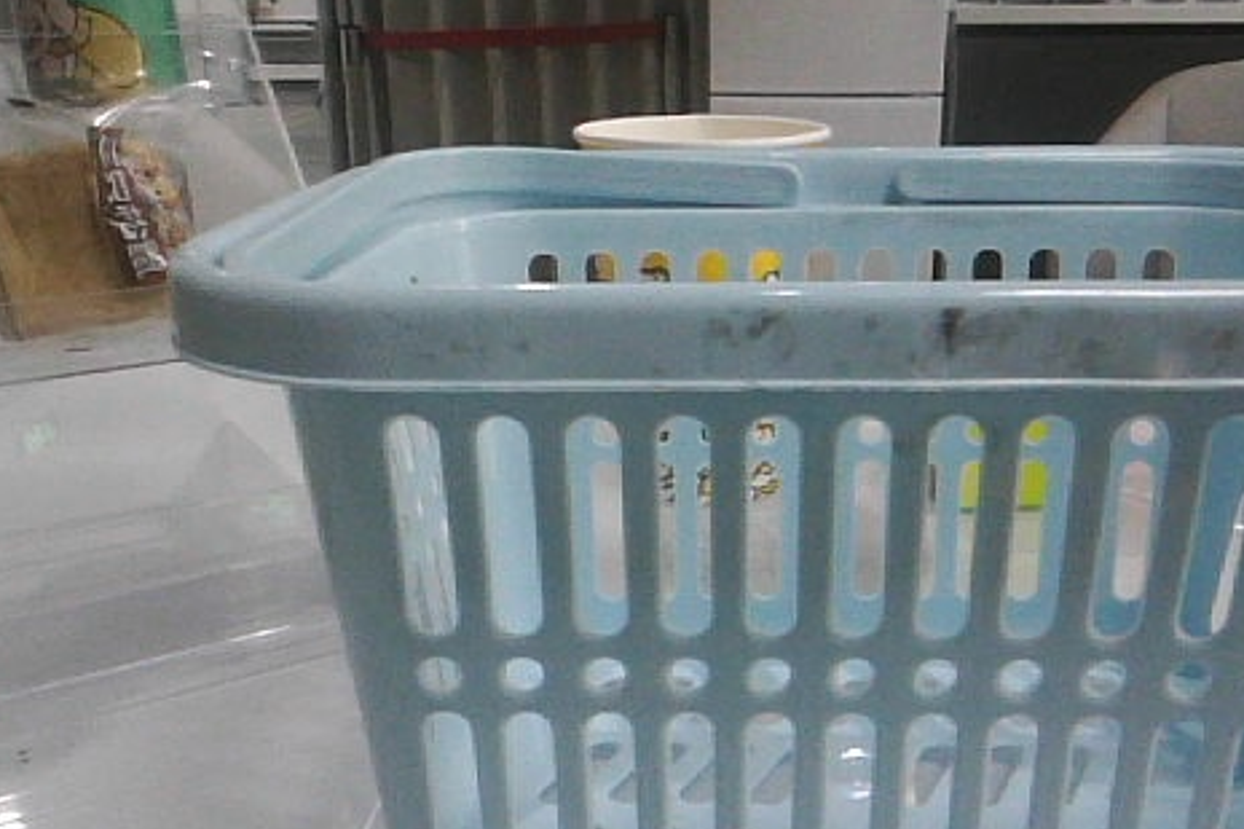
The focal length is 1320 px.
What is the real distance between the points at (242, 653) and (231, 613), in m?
0.033
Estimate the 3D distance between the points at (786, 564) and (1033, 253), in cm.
21.4
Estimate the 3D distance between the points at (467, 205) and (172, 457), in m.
0.361
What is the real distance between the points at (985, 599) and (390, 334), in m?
0.137
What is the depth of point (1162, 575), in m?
0.288
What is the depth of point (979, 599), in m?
0.292
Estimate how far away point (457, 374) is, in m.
0.249
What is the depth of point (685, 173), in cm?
44.7
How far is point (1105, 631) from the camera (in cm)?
29.6
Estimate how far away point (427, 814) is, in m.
0.325
